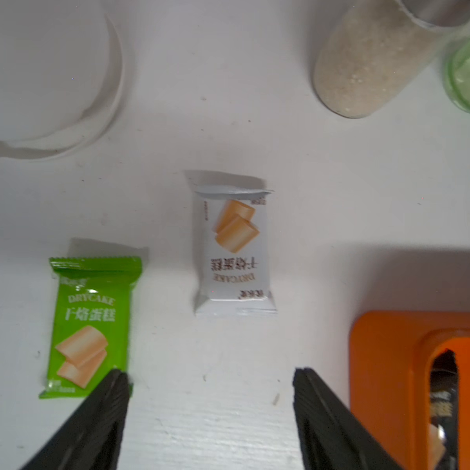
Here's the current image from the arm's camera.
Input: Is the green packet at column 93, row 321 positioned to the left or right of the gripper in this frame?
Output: left
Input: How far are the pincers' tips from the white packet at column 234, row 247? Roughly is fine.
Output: about 89 millimeters
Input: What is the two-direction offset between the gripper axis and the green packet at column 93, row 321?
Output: 72 millimeters left, 30 millimeters down
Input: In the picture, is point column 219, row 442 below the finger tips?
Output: yes
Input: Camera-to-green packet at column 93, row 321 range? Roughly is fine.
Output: about 160 millimeters
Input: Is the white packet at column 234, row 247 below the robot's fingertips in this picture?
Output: no
